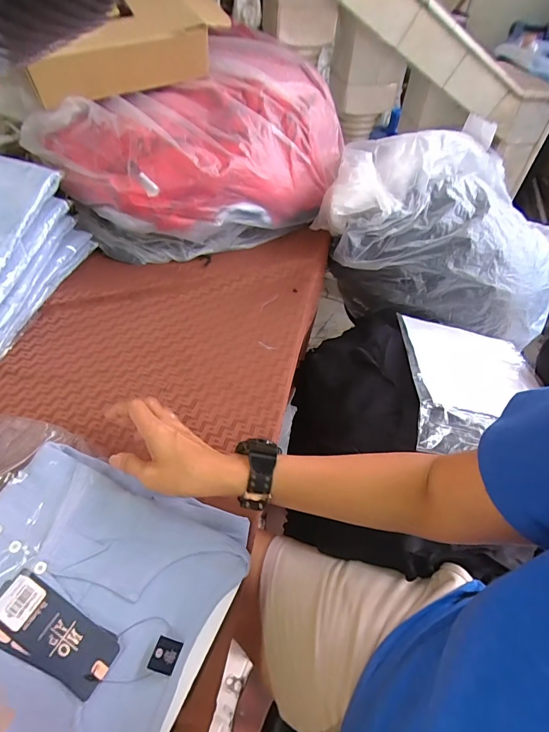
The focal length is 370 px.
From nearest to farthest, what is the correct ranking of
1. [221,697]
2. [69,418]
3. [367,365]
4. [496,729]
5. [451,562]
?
[496,729] < [451,562] < [69,418] < [367,365] < [221,697]

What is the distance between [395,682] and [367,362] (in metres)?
0.400

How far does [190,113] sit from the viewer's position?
0.588 metres

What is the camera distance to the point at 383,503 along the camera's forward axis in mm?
355

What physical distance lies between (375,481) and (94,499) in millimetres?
294

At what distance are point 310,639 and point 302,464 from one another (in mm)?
235

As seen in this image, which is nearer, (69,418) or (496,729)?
(496,729)

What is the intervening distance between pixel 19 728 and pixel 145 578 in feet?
0.429

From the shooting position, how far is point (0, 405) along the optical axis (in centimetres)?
51.4

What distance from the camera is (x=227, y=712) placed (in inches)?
31.17

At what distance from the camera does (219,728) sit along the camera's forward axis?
2.553 ft

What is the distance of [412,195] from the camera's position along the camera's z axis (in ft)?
2.195

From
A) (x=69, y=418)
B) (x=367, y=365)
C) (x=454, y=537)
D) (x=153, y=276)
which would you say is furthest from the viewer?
(x=153, y=276)

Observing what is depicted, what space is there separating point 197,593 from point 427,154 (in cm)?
75.7

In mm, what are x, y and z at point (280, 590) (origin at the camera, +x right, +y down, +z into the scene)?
(8, 287, 476)

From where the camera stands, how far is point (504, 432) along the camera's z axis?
286mm

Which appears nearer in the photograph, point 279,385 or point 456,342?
point 279,385

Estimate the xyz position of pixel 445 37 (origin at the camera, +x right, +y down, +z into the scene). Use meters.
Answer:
(0.382, -0.732, 0.826)

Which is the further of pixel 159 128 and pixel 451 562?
pixel 159 128

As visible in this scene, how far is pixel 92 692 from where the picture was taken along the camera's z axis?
12.40 inches

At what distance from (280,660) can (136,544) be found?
0.233 meters

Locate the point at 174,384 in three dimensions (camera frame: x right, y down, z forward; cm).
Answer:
(-14.9, 2.7, 54.9)

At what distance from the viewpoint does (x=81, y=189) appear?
59.8 cm
